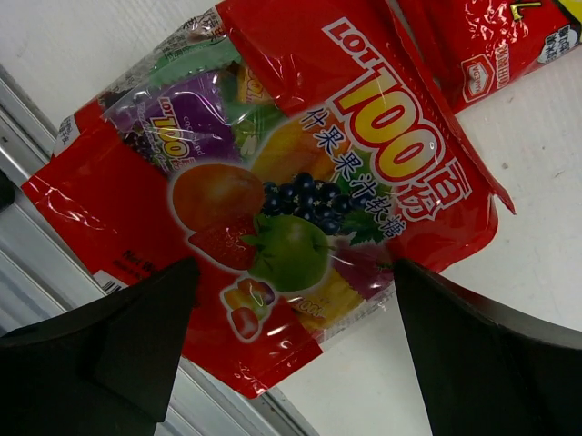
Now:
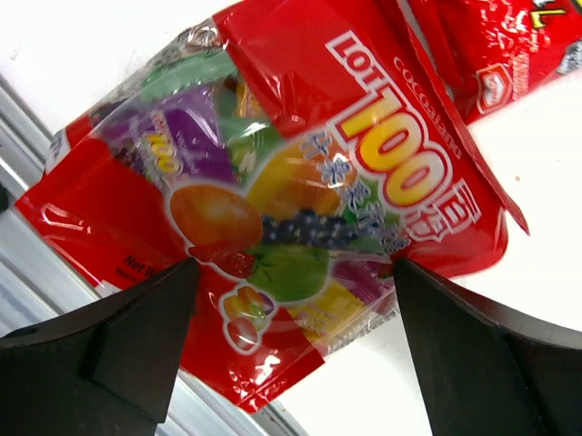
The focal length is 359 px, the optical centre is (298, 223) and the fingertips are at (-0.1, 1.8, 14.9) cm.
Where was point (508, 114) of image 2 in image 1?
[493, 104]
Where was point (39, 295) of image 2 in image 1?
[43, 287]
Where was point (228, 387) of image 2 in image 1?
[229, 374]
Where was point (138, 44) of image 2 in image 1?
[140, 33]
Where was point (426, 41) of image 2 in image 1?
[413, 33]
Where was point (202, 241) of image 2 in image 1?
[202, 224]
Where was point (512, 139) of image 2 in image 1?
[498, 127]
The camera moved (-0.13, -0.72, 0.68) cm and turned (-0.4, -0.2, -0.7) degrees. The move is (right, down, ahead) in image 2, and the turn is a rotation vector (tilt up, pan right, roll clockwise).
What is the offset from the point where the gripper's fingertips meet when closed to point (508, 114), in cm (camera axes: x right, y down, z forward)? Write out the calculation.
Same point in image 1: (493, 104)
Lens distortion: small
Without the rotation = (493, 104) rotated by (0.4, 0.2, 0.7) degrees = (497, 103)
Disparity in x = 497 - 508 = -11 px
Pixels from centre = 497 - 298 = 199 px
Depth = (focal length × move right - pixels from centre × move ahead) / disparity = (359 × (-0.13) - 199 × 0.68) / (-11) = (-46.67 - 135.32) / (-11) = -181.99 / (-11) = 16.5 cm
Right of the camera ≈ 9.8 cm
Down from the camera ≈ -5.1 cm
Offset = (right, down, depth) - fingertips = (9.8, -5.1, 16.5) - (-0.1, 1.8, 14.9) = (9.9, -6.9, 1.6) cm
Between the fingers? no
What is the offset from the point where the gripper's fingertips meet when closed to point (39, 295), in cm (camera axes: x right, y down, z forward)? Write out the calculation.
Same point in image 1: (43, 287)
Lens distortion: small
Without the rotation = (43, 287) rotated by (0.4, 0.2, 0.7) degrees = (44, 281)
Disparity in y = 281 - 295 = -14 px
Pixels from centre = 281 - 223 = 58 px
Depth = (focal length × move down - pixels from centre × move ahead) / disparity = (359 × (-0.72) - 58 × 0.68) / (-14) = (-258.48 - 39.44) / (-14) = -297.92 / (-14) = 21.3 cm
Right of the camera ≈ -15.6 cm
Down from the camera ≈ 4.3 cm
Offset = (right, down, depth) - fingertips = (-15.6, 4.3, 21.3) - (-0.1, 1.8, 14.9) = (-15.5, 2.5, 6.4) cm
Between the fingers? no
